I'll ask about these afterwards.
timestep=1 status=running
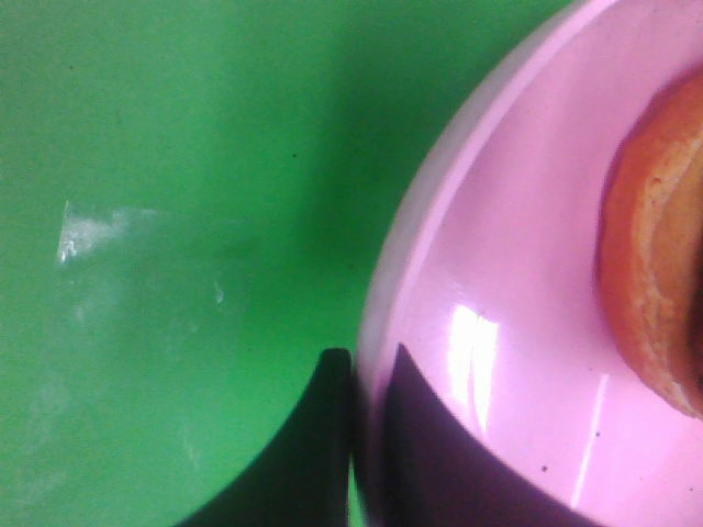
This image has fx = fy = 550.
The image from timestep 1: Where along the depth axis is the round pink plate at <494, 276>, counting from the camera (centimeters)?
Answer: About 12.9 cm
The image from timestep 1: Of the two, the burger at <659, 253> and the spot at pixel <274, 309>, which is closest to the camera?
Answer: The burger at <659, 253>
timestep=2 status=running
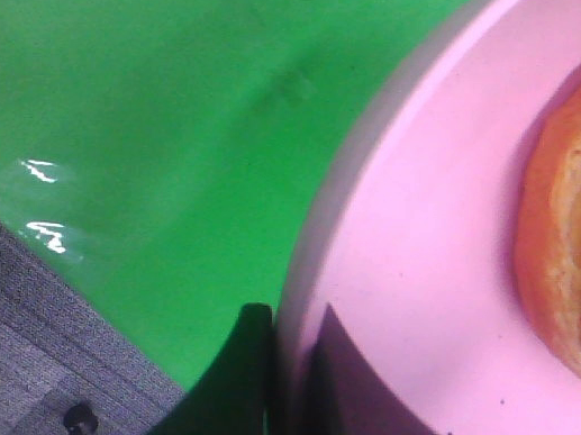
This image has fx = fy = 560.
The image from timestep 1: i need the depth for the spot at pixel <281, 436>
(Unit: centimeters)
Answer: About 7.9 cm
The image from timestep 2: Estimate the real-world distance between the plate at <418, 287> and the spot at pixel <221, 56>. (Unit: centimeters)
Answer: About 13.2 cm
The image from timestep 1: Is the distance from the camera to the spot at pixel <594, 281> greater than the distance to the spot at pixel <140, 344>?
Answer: No
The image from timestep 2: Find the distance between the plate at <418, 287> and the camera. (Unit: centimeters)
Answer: About 13.5 cm
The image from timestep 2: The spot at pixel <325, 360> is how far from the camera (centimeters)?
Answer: About 9.2 cm
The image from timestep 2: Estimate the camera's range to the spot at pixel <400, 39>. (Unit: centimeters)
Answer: About 26.3 cm
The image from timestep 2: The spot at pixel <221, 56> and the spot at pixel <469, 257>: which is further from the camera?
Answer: The spot at pixel <221, 56>
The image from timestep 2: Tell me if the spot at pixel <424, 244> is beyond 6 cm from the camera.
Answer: Yes
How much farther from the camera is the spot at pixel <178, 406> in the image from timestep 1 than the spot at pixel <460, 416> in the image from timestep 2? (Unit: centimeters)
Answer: 3.3 cm
